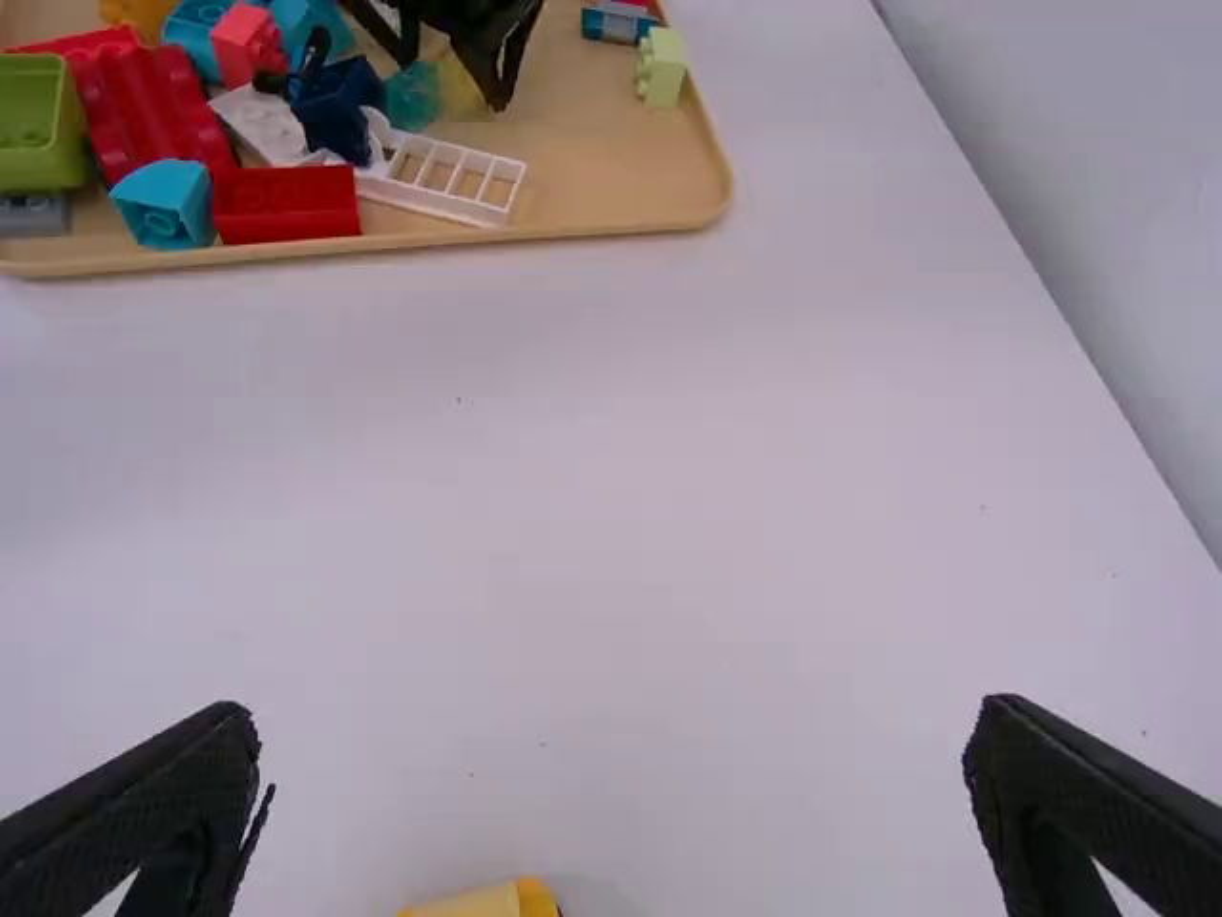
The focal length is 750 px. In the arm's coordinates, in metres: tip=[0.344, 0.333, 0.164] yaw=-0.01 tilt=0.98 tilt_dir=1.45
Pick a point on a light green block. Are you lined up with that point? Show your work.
Light green block: at (659, 69)
Spot straight below the gripper: (533, 838)
Error right in the picture: about 0.052 m
Error up in the picture: about 0.400 m
Picture right, in the arm's axes = (cos(yaw), sin(yaw)) = (cos(-0.01), sin(-0.01)) = (1.000, -0.010)
Picture up, in the arm's axes = (-sin(yaw), cos(yaw)) = (0.010, 1.000)
Move = error right * picture right + error up * picture up = 0.052 * (1.000, -0.010) + 0.400 * (0.010, 1.000) = (0.056, 0.399) m
Target = tip + move = (0.344, 0.333) + (0.056, 0.399) = (0.400, 0.732) m
Length of the move = sqrt(0.056^2 + 0.399^2) = 0.403 m
Lined up (within 0.02 m)? 0.403 >= 0.02, so no
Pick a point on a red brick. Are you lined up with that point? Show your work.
Red brick: at (287, 205)
Spot straight below the gripper: (533, 838)
Error right in the picture: about -0.130 m
Error up in the picture: about 0.264 m
Picture right, in the arm's axes = (cos(yaw), sin(yaw)) = (cos(-0.01), sin(-0.01)) = (1.000, -0.010)
Picture up, in the arm's axes = (-sin(yaw), cos(yaw)) = (0.010, 1.000)
Move = error right * picture right + error up * picture up = -0.130 * (1.000, -0.010) + 0.264 * (0.010, 1.000) = (-0.127, 0.265) m
Target = tip + move = (0.344, 0.333) + (-0.127, 0.265) = (0.217, 0.598) m
Length of the move = sqrt((-0.127)^2 + 0.265^2) = 0.294 m
Lined up (within 0.02 m)? 0.294 >= 0.02, so no
